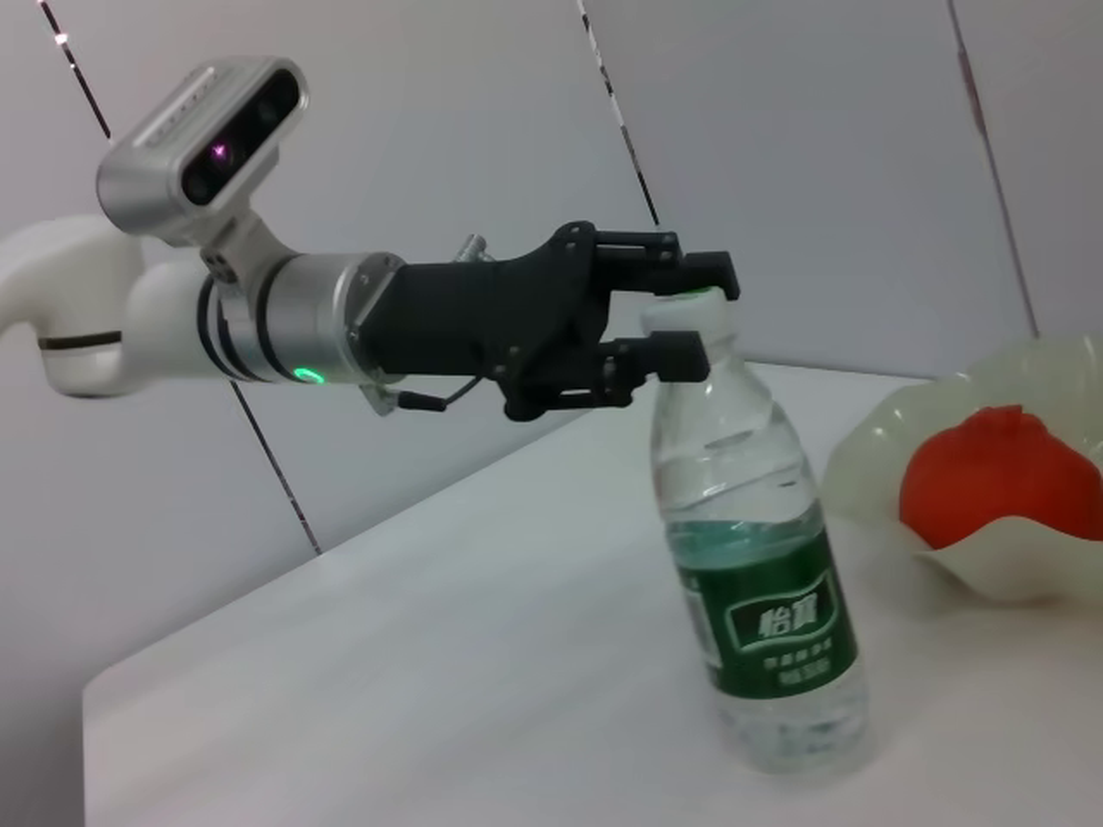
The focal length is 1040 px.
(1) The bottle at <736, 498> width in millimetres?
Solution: 56
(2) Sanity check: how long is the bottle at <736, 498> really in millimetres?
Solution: 190
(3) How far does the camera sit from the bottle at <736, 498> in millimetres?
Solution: 368
